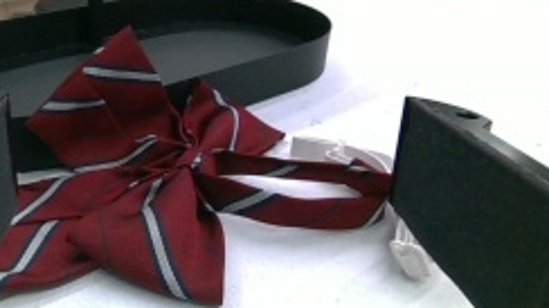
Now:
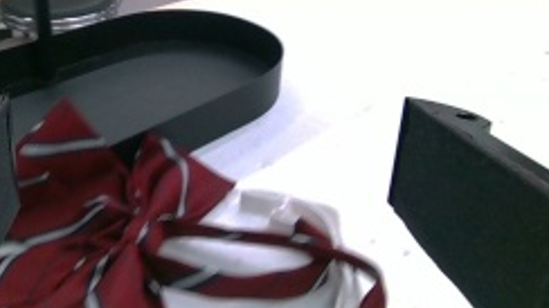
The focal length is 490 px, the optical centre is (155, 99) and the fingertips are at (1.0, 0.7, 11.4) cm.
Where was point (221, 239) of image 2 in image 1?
[275, 175]
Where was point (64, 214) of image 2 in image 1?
[116, 146]
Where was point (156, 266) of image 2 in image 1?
[210, 191]
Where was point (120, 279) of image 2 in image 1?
[175, 197]
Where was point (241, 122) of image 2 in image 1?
[289, 87]
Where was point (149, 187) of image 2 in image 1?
[201, 127]
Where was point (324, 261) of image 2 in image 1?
[379, 198]
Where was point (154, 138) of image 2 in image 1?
[205, 86]
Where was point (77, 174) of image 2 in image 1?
[130, 109]
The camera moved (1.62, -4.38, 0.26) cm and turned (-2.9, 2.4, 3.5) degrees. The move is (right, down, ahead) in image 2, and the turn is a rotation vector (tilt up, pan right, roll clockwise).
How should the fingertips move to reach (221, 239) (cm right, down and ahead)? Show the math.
Match in image 1: (275, 175)
Lens distortion: small
Corrected for the turn = (275, 175) rotated by (2.9, -2.4, -3.5) degrees = (256, 142)
Shift in y = 142 − 239 = -97 px
Pixels from centre = 142 − 99 = 43 px
Depth = (focal length × move down − pixels from centre × move ahead) / shift = (490 × (-4.38) − 43 × 0.26) / (-97) = (-2146.2 − 11.18) / (-97) = -2157.38 / (-97) = 22.2 cm
Right of the camera = (x − centre x) × depth / focal length = (221 − 155) × 22.2 / 490 = 3.0 cm
Down from the camera = (y − centre y) × depth / focal length = (239 − 99) × 22.2 / 490 = 6.3 cm
From the fingertips = (right, down, depth) − fingertips = (3.0, 6.3, 22.2) − (1.0, 0.7, 11.4) = (2.0, 5.6, 10.8) cm
Would the fingertips close on that exact spot? no
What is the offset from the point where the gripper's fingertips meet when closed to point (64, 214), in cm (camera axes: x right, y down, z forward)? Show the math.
Match in image 1: (116, 146)
Lens distortion: small
Corrected for the turn = (116, 146) rotated by (2.9, -2.4, -3.5) degrees = (98, 124)
Shift in y = 124 − 214 = -90 px
Pixels from centre = 124 − 99 = 25 px
Depth = (focal length × move down − pixels from centre × move ahead) / shift = (490 × (-4.38) − 25 × 0.26) / (-90) = (-2146.2 − 6.5) / (-90) = -2152.7 / (-90) = 23.9 cm
Right of the camera = (x − centre x) × depth / focal length = (64 − 155) × 23.9 / 490 = -4.4 cm
Down from the camera = (y − centre y) × depth / focal length = (214 − 99) × 23.9 / 490 = 5.6 cm
From the fingertips = (right, down, depth) − fingertips = (-4.4, 5.6, 23.9) − (1.0, 0.7, 11.4) = (-5.4, 4.9, 12.5) cm
Would the fingertips close on that exact spot? no
